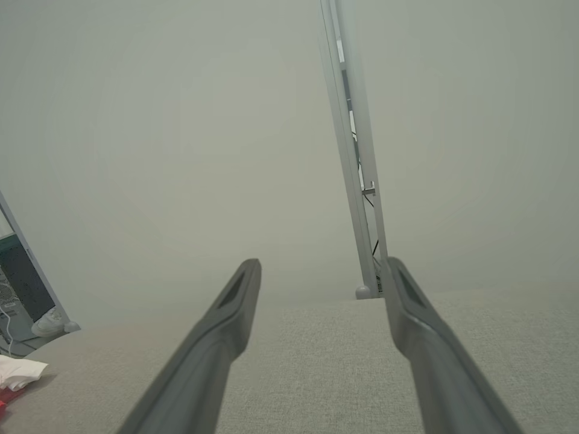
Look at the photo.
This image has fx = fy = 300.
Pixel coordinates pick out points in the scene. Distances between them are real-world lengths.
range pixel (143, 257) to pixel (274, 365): 0.601 m
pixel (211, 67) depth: 0.641 m
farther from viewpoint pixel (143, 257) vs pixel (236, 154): pixel (143, 257)
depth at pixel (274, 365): 0.349 m
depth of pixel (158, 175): 0.738 m
